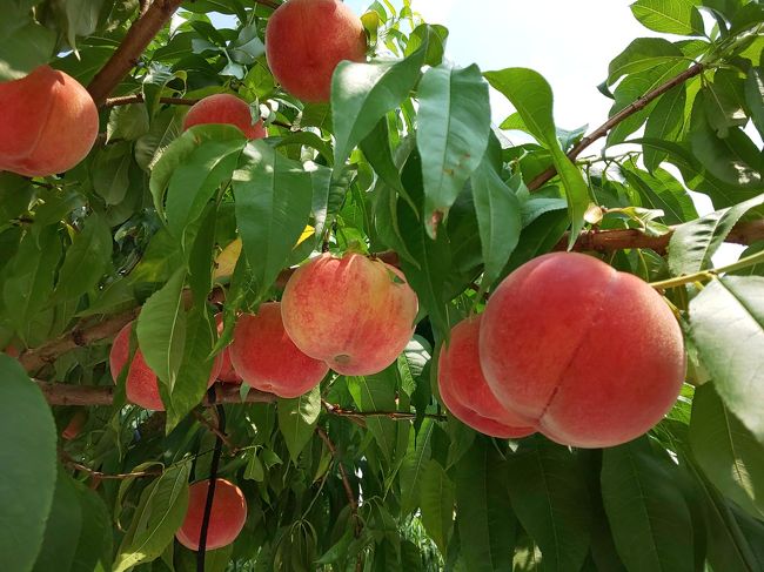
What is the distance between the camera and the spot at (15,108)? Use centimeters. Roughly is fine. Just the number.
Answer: 67
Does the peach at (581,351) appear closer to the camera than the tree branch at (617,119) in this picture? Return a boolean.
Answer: true
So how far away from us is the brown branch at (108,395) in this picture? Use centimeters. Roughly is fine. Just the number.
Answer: 82
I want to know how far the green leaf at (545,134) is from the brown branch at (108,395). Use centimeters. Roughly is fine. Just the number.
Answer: 42
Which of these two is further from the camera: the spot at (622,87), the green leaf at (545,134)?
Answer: spot at (622,87)
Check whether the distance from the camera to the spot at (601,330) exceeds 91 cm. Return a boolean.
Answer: false
